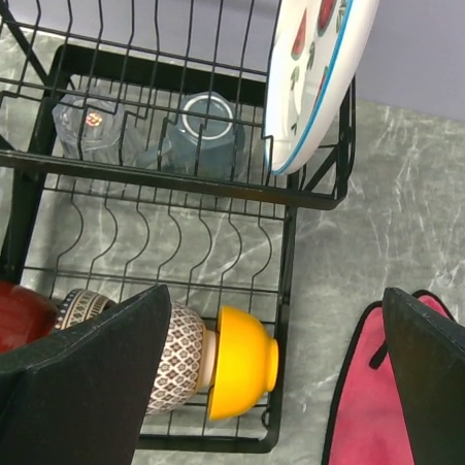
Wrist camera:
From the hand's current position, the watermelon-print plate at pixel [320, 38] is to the right.
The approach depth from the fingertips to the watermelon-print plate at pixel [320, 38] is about 17 centimeters.
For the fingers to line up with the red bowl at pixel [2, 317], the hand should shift 23 centimeters left.
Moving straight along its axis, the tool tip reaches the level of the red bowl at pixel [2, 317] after 8 centimeters.
